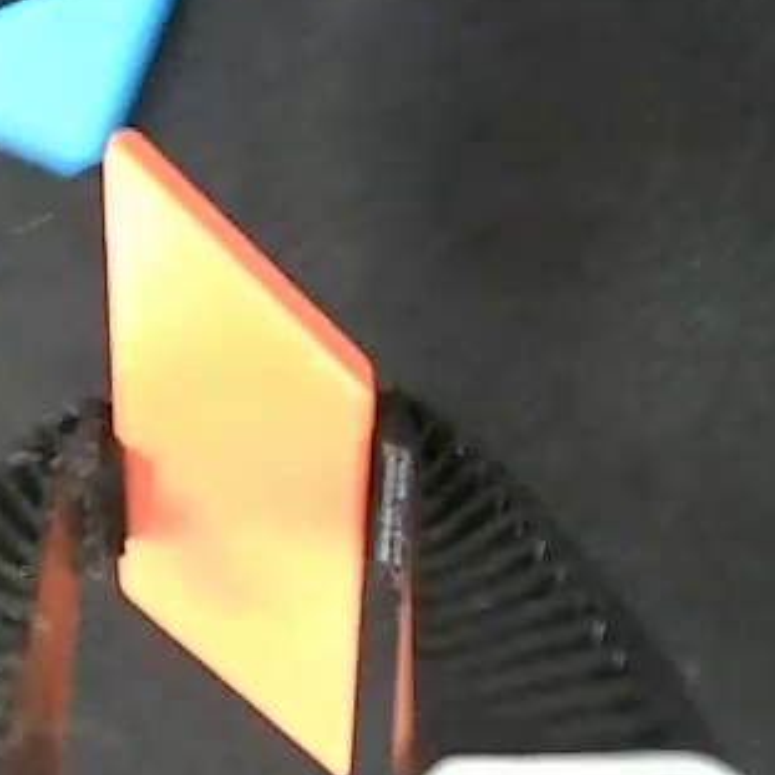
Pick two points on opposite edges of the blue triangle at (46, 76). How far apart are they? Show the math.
True size ~ 2.5 cm
Opposite edges: (16, 1), (84, 170)
Size in pixels = sqrt((84 - 16)**2 + (170 - 1)**2) = 182 px
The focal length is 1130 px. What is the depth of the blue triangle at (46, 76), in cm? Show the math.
Depth = focal length * true size / size in pixels = 1130 * 2.5 / 182 = 15.5 cm
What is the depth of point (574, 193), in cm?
16.5
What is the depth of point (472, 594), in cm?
9.8
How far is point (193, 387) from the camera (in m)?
0.126
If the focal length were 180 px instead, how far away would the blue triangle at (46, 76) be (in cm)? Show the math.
Depth = focal length * true size / size in pixels = 180 * 2.5 / 182 = 2.5 cm
